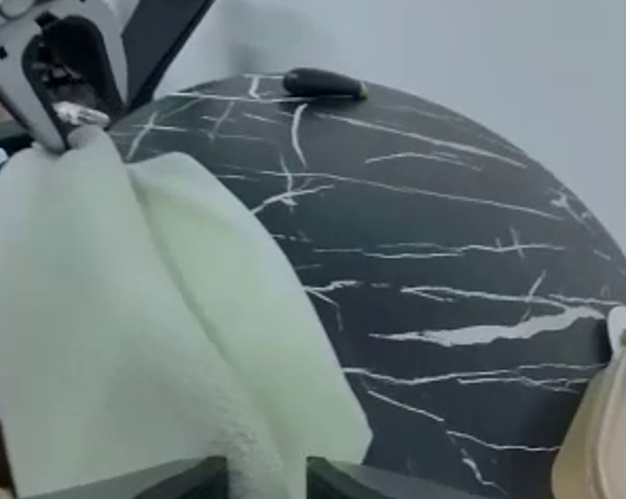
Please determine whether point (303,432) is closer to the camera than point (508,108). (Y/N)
Y.
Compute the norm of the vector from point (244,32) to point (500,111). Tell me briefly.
Straight-line distance, point (244,32) to point (500,111): 85.7 cm.
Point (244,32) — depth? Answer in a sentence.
Point (244,32) lies at roughly 101.5 cm from the camera.
